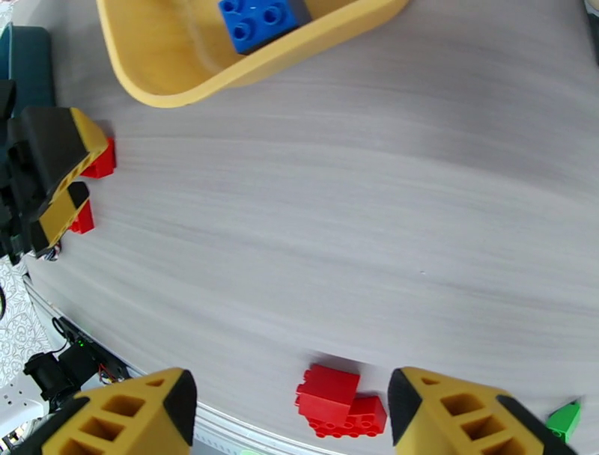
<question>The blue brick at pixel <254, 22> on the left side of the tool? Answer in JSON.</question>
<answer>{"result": true}</answer>
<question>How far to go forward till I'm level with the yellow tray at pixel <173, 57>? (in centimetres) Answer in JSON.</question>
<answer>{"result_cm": 11.7}</answer>
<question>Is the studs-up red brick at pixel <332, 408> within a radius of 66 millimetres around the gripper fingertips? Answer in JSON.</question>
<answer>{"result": false}</answer>
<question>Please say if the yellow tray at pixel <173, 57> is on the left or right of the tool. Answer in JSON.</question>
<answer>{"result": "left"}</answer>
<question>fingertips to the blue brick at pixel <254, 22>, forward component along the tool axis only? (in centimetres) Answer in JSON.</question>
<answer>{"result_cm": 8.6}</answer>
